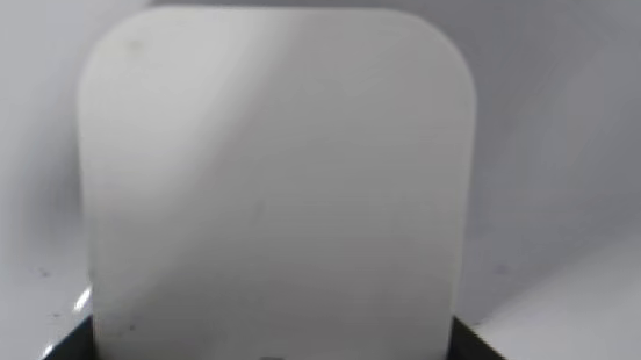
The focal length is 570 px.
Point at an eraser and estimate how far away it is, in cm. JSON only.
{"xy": [276, 235], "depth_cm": 9.6}
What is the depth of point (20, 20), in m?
0.120
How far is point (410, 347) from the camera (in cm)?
9.9
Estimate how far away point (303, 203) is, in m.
0.094
